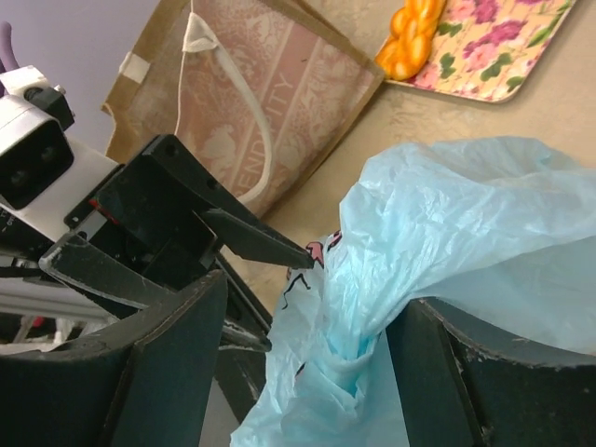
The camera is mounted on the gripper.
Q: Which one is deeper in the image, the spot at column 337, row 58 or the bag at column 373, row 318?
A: spot at column 337, row 58
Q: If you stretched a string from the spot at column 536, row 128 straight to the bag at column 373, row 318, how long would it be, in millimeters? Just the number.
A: 344
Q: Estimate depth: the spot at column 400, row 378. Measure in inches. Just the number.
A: 4.5
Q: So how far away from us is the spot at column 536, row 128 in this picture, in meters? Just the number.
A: 0.358
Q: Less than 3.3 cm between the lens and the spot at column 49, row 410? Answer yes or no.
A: no
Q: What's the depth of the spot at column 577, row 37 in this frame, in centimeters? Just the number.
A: 35.9
